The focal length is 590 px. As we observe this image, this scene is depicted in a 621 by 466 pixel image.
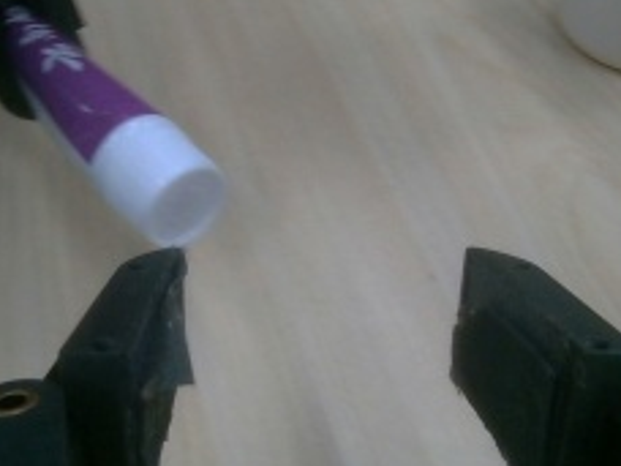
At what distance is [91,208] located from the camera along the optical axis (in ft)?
0.671

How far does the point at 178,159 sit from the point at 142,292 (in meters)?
0.070

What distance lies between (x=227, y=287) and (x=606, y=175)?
0.456ft

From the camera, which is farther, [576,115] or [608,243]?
[576,115]

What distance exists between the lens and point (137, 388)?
2.73 inches

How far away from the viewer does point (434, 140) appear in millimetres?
225

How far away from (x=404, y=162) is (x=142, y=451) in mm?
166

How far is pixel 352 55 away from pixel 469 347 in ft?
0.598

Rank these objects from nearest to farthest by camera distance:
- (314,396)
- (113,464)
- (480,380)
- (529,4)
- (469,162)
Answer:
(113,464) → (480,380) → (314,396) → (469,162) → (529,4)

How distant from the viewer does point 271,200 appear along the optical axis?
20.8 centimetres

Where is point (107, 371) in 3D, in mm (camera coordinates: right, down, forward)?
(-24, 16, 67)

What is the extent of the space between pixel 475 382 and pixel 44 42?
0.149m

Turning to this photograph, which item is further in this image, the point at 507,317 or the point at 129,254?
the point at 129,254

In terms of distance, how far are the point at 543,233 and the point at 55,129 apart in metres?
0.156

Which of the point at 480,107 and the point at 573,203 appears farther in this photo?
the point at 480,107

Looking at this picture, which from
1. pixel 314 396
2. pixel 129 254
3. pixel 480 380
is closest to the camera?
pixel 480 380

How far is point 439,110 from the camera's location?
235mm

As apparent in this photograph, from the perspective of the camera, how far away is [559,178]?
216 mm

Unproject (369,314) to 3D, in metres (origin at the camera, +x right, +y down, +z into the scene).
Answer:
(0.018, 0.025, 0.183)

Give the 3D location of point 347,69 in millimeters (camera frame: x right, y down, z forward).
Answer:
(15, -67, 247)

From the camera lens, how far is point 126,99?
6.14 inches

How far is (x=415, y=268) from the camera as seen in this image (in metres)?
0.193

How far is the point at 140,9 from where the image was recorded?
0.885 feet
